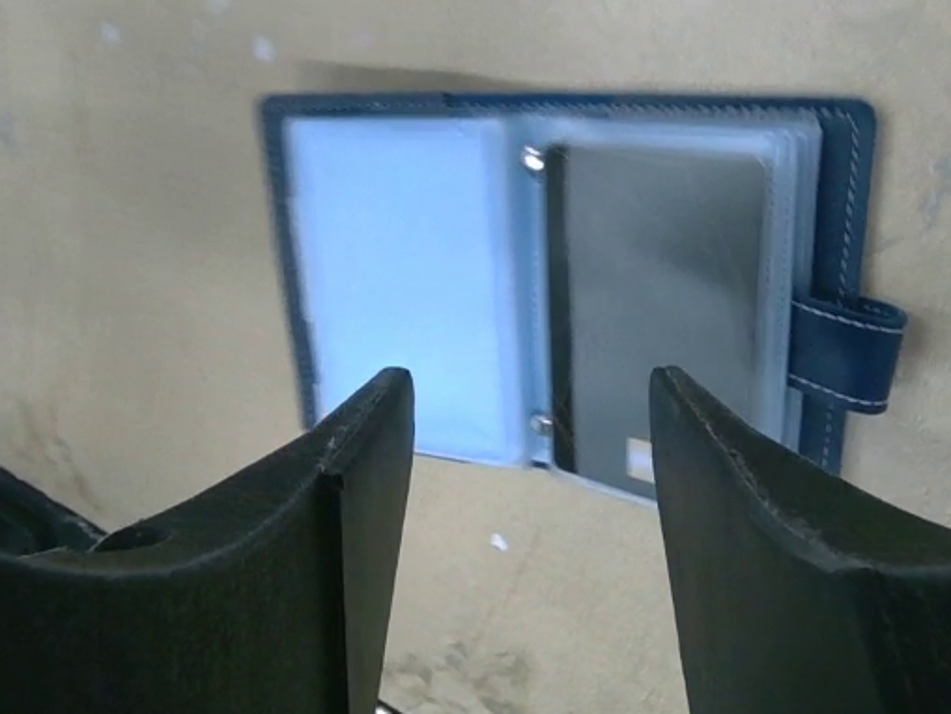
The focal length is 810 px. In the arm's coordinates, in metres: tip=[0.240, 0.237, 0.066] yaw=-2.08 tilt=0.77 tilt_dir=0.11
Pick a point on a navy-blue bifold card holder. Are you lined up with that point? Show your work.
Navy-blue bifold card holder: at (542, 243)
Going straight down, the gripper lands at: (625, 317)
Offset right in the image ≈ -0.024 m
Offset up in the image ≈ 0.014 m
Image right, in the arm's axes = (cos(yaw), sin(yaw)) = (cos(-2.08), sin(-2.08)) = (-0.487, -0.873)
Image up, in the arm's axes = (-sin(yaw), cos(yaw)) = (0.873, -0.487)
Move = offset right × image right + offset up × image up = -0.024 × (-0.487, -0.873) + 0.014 × (0.873, -0.487) = (0.024, 0.014) m
Target = tip + move = (0.240, 0.237) + (0.024, 0.014) = (0.264, 0.251) m
Length of the move = √(0.024² + 0.014²) = 0.028 m
Lined up (within 0.02 m)? 0.028 ≥ 0.02, so no
